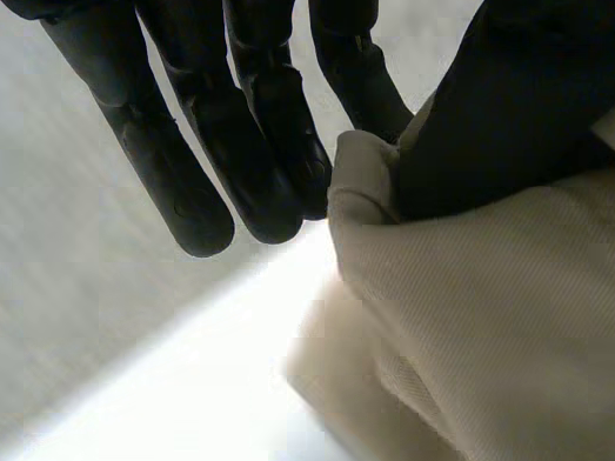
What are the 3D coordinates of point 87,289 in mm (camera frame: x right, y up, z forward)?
(-290, -79, 616)

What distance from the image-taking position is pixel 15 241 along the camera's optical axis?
0.580 m

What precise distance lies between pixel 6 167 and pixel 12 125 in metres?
0.051

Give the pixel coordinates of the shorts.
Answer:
[537, 326]

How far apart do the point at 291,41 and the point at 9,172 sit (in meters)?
0.406

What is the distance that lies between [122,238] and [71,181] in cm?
9.4

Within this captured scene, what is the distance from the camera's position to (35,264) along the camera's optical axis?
1.937 ft

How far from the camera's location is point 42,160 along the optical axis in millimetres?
581

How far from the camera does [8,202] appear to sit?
573mm

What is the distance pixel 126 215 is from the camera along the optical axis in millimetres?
623

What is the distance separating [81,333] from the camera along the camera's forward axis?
24.28 inches

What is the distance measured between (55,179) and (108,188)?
6.1cm

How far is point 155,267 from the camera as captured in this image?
2.114ft

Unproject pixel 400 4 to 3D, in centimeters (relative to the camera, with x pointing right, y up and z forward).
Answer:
(14.8, 35.9, 73.7)

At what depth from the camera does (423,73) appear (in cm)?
76.7
